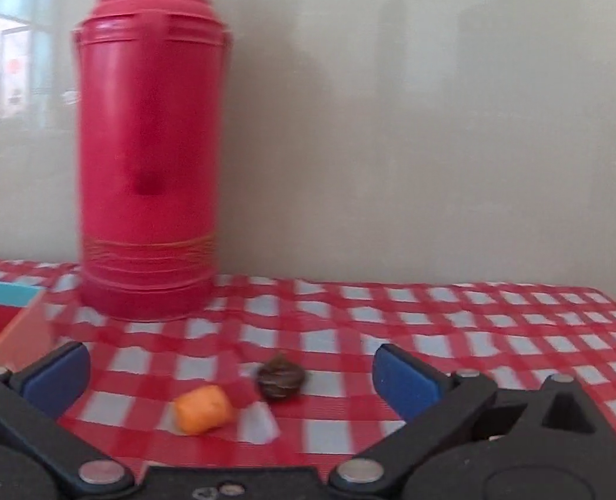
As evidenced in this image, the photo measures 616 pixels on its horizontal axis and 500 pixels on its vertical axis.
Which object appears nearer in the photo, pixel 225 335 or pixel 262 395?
pixel 262 395

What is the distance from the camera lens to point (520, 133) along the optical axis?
1.736ft

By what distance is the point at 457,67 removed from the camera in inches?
19.57

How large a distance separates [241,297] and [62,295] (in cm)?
19.2

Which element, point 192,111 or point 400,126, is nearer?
point 192,111

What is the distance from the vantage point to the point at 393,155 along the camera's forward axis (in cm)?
52.3

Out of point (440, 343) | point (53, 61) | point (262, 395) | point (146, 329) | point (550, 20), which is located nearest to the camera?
point (262, 395)

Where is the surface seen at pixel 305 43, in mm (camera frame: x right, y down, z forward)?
(3, -240, 473)

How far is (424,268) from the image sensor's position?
0.57 metres

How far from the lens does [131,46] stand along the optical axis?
0.31 metres

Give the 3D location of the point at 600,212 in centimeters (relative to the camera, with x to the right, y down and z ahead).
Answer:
(46.6, -5.5, 57.6)

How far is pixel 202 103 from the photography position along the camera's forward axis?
0.36 metres

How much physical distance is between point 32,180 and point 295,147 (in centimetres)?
34.2

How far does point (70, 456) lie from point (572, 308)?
60.5cm

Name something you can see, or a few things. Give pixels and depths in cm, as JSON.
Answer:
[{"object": "dark fruit", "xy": [280, 376], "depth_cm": 30.6}, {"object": "counter", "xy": [509, 315], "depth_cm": 48.2}, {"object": "tall red thermos", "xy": [150, 138], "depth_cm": 33.3}]

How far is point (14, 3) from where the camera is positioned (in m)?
0.41

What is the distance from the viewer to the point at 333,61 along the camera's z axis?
19.00 inches

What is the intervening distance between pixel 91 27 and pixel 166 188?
0.542 feet
